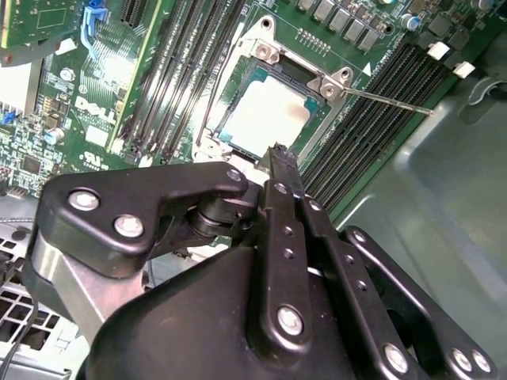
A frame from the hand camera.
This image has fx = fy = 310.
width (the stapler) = not found
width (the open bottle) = not in frame
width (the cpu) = 4cm
